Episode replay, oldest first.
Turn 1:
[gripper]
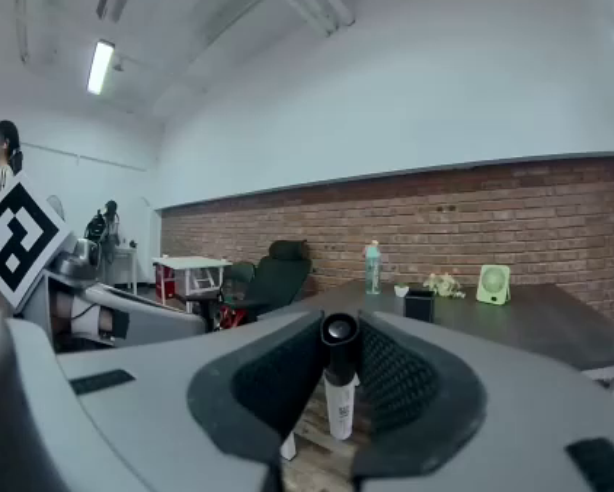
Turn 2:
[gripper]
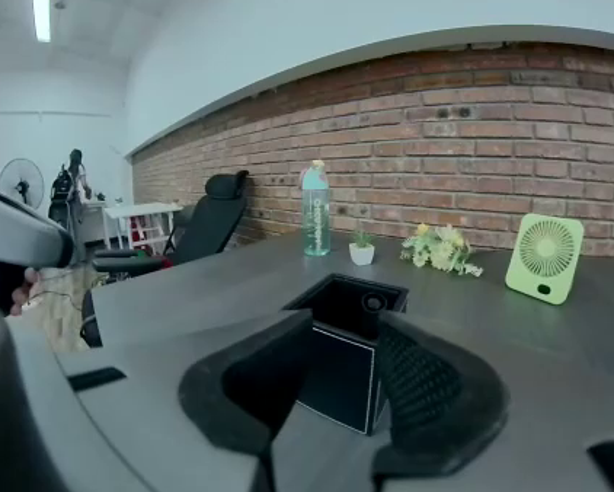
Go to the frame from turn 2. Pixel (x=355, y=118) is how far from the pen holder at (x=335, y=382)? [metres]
About 0.85 m
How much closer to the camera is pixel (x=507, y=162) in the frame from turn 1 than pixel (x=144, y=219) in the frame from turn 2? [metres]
0.94 m
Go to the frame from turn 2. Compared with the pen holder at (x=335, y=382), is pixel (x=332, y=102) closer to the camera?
No
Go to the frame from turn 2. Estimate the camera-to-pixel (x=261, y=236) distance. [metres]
About 1.26 m
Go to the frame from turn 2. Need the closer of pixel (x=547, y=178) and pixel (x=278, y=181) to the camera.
Pixel (x=547, y=178)
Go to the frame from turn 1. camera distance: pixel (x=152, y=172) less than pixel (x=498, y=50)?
No
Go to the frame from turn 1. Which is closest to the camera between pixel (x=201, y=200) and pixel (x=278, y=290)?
Pixel (x=278, y=290)
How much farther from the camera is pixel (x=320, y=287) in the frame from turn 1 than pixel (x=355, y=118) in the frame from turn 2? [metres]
0.92 m
